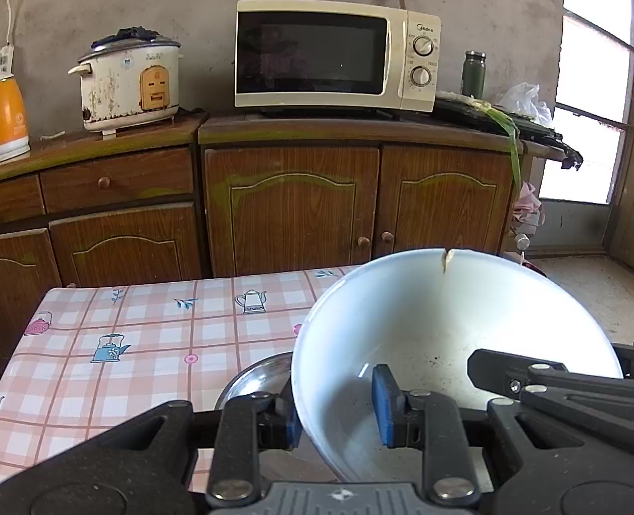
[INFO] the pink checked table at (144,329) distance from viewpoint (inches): 19.3
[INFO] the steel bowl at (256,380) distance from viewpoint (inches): 15.4
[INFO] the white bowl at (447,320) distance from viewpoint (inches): 6.1
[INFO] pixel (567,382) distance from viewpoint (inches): 3.4
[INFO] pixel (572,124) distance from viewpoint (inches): 56.5
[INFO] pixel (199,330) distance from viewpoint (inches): 19.5
